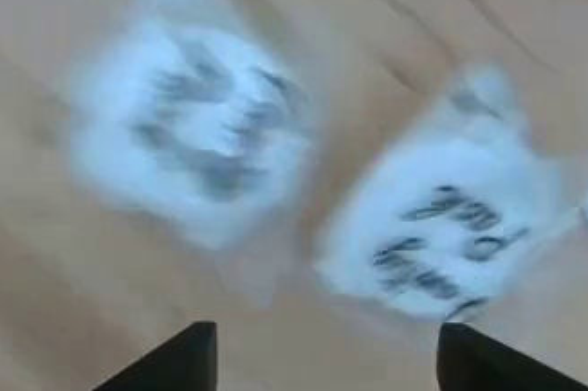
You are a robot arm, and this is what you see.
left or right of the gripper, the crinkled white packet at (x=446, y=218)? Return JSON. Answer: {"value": "right"}
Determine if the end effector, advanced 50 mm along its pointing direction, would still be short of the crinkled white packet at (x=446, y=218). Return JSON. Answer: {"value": true}
